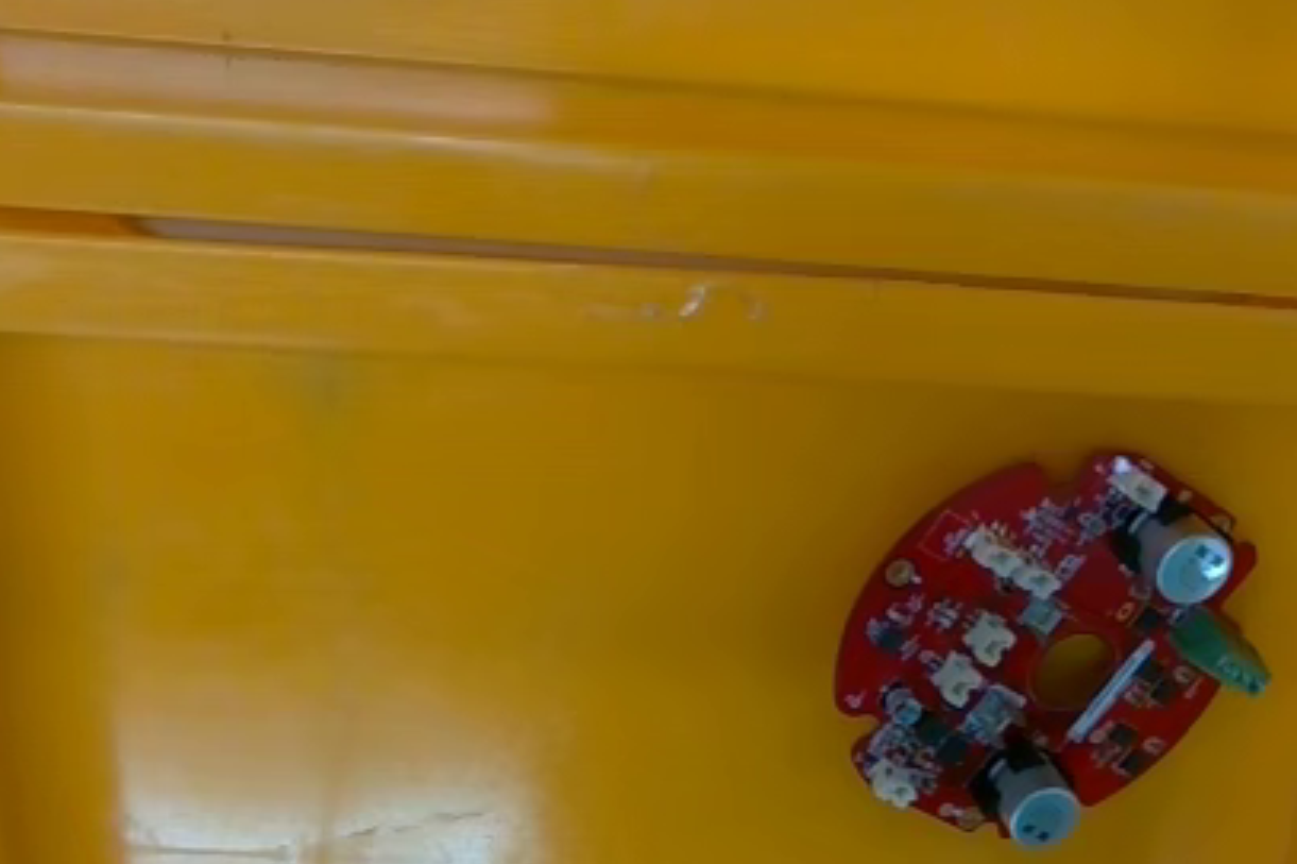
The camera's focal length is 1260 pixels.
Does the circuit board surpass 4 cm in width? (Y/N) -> Y.
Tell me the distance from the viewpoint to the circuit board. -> 26.0 cm.
